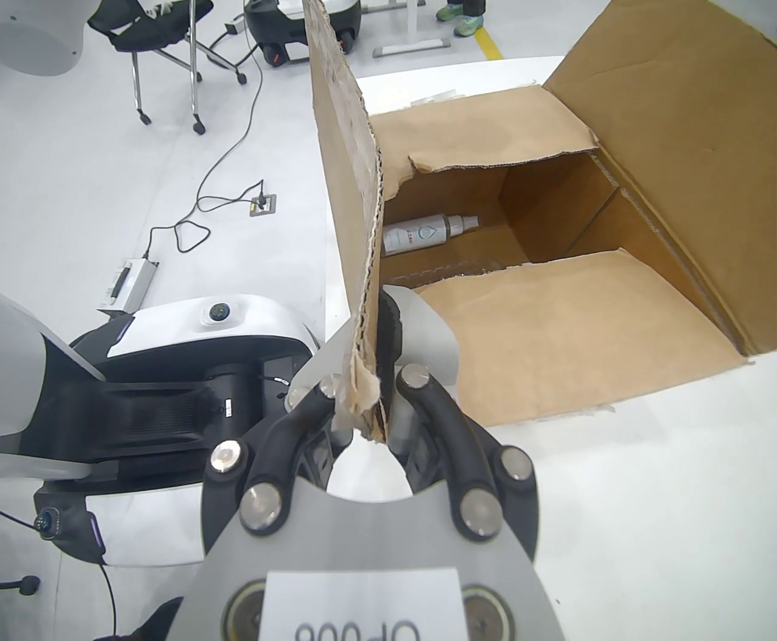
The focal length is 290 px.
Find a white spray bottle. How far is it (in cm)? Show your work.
Position in the image: (424, 231)
Edges: (427, 217), (433, 246)
Size in pixels = √((433 - 427)² + (246 - 217)²) = 30 px
Physical size ≈ 3.8 cm
Distance = focal length × physical size / size in pixels = 290 × 3.8 / 30 = 36.7 cm
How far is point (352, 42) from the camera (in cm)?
173.9
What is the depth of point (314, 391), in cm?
8.6
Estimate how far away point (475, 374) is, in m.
0.18
